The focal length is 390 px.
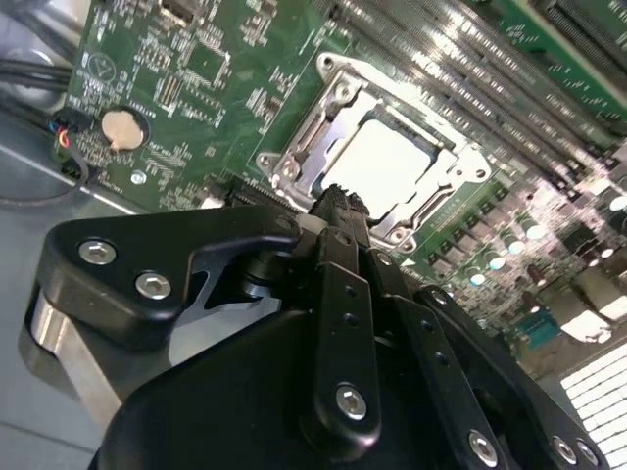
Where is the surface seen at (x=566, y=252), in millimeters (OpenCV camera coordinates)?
(146, 11, 221)

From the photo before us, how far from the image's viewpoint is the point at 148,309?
65 millimetres

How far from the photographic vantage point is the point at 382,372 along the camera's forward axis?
0.269 ft

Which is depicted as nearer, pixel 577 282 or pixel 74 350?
pixel 74 350

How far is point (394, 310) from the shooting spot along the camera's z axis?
0.098m

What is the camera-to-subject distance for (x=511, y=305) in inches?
9.69

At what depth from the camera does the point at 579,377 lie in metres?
0.219

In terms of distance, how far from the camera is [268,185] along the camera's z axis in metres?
0.206

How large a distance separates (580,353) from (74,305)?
259 mm

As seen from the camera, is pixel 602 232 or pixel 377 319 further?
pixel 602 232

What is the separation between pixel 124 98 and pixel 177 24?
44 mm

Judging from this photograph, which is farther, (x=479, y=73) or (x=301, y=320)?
(x=479, y=73)

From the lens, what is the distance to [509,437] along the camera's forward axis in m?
0.085

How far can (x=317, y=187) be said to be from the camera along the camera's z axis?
0.646 ft

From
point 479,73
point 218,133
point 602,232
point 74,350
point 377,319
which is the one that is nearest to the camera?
point 74,350

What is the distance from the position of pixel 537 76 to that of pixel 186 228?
163 mm

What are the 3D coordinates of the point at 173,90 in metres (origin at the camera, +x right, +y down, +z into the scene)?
(-0.064, -0.066, 0.180)

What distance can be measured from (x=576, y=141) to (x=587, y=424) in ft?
0.489

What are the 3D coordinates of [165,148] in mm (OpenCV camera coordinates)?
(-74, -43, 197)

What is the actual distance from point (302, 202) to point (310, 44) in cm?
7.7

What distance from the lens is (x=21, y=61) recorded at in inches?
7.31

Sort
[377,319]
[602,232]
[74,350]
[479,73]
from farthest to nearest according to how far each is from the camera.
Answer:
[602,232]
[479,73]
[377,319]
[74,350]

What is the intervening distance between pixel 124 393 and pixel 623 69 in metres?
0.207
